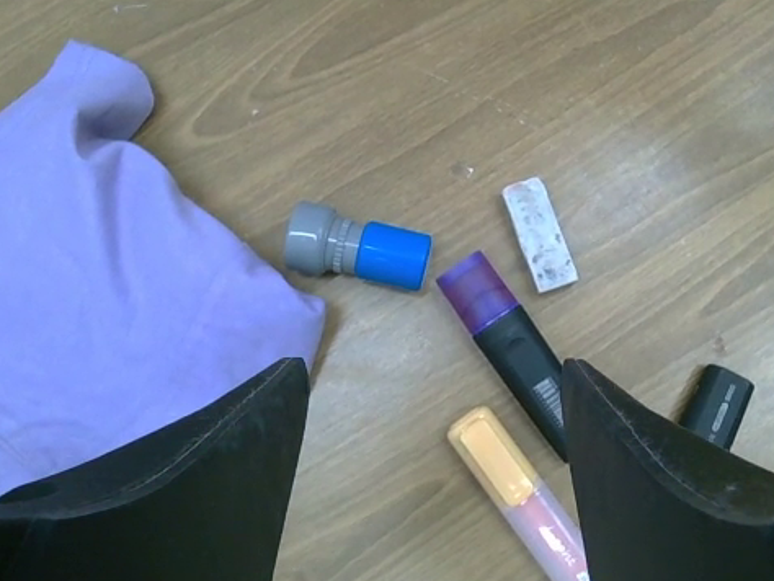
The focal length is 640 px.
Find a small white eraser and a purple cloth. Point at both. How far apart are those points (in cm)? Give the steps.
Small white eraser: at (529, 208), depth ≈ 30.6 cm
Purple cloth: at (102, 309), depth ≈ 27.1 cm
Offset across the image ≈ 19.2 cm
Depth offset = 30.6 - 27.1 = 3.5 cm
Straight-line distance = sqrt(offset across the image^2 + depth offset^2) = sqrt(19.2^2 + 3.5^2) = 19.5 cm
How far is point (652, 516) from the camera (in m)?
0.081
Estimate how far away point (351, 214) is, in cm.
31.7
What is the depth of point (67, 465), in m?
0.265
